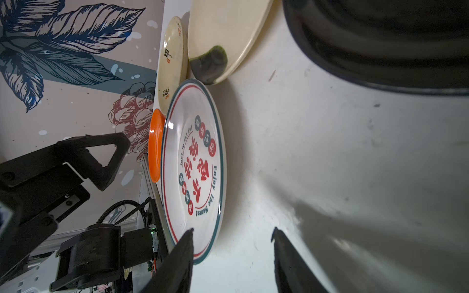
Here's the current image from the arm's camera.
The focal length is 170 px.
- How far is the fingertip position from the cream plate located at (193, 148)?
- 141 millimeters
